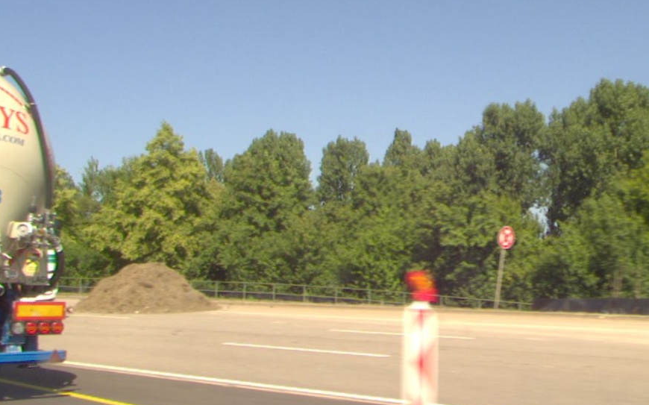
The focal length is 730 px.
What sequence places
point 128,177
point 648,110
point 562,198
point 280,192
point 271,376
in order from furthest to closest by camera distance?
point 562,198 > point 648,110 > point 128,177 > point 280,192 > point 271,376

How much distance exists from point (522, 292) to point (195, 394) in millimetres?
26475

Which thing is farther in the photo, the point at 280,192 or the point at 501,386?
the point at 280,192

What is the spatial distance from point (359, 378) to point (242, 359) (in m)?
3.11

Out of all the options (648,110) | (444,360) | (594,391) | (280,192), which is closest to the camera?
(594,391)

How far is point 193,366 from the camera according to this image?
12816 millimetres

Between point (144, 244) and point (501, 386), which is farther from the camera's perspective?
point (144, 244)

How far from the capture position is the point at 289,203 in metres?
45.2

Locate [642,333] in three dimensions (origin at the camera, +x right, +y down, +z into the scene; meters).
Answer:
(7.90, 3.12, 17.21)

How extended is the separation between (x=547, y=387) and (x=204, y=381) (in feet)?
16.8

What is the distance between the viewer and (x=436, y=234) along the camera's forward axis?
37.8 metres

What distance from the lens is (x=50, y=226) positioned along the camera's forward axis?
308 inches

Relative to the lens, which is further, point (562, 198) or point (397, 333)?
point (562, 198)

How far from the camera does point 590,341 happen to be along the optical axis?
15801 millimetres

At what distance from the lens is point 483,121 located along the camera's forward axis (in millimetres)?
70287

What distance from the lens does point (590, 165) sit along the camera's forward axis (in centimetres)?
5787

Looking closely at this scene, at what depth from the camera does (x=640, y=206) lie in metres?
32.6

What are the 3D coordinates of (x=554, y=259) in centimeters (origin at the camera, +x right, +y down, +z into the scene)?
(1058, 250, 3254)

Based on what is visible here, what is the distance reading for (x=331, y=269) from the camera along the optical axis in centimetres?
4030

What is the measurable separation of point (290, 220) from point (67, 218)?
35916mm

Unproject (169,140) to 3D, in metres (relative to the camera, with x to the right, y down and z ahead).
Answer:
(-9.59, -3.69, 48.46)

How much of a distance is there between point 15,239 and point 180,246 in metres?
39.4

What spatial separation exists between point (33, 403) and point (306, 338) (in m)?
9.08
